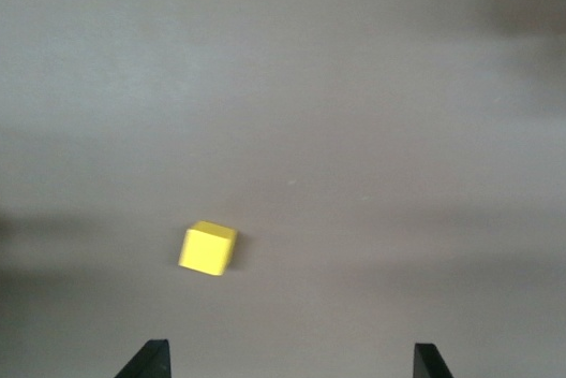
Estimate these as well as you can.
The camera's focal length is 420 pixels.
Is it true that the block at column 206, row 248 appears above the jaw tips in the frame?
Yes.
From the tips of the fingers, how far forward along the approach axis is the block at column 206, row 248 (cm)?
34.2 cm.
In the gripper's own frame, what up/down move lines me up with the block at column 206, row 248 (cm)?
3.6 cm down.
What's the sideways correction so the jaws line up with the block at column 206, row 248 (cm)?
12.9 cm left.
